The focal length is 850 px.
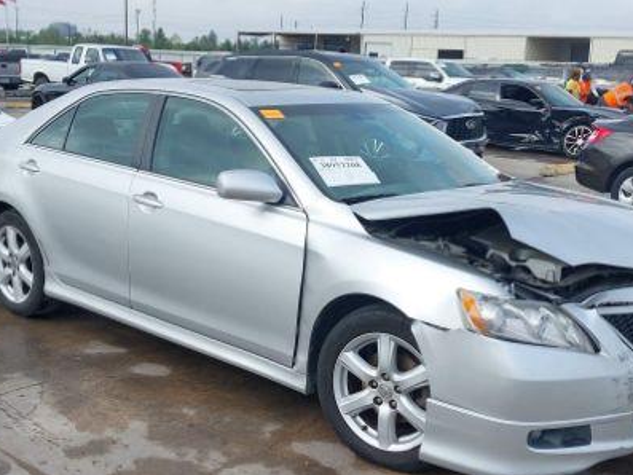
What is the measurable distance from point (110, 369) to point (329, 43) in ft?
176

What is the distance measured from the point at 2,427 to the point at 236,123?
187 centimetres

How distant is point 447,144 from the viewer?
5.05 meters

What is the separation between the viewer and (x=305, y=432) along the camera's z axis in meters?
4.03

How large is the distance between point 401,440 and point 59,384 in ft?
6.48

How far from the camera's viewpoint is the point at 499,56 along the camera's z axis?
51.9m

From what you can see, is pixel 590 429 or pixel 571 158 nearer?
pixel 590 429

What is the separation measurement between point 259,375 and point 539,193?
69.1 inches

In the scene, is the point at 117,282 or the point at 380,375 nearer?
the point at 380,375

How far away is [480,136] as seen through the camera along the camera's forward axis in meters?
12.0

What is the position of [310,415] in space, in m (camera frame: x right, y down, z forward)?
(-0.03, 0.89, 4.22)

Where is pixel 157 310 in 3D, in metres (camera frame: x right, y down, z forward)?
(-0.85, 0.39, 4.56)

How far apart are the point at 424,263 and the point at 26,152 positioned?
3.07 meters

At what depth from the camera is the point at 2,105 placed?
74.4ft

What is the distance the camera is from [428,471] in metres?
3.61

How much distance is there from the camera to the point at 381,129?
481cm

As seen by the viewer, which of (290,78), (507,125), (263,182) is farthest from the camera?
(507,125)

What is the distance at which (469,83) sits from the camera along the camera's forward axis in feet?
54.1

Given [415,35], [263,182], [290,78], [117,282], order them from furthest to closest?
[415,35], [290,78], [117,282], [263,182]

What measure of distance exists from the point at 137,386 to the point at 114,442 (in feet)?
2.18

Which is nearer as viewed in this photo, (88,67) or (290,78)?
(290,78)

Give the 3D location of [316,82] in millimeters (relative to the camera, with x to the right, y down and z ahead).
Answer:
(2, -2371, 13019)

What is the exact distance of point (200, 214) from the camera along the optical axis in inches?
169
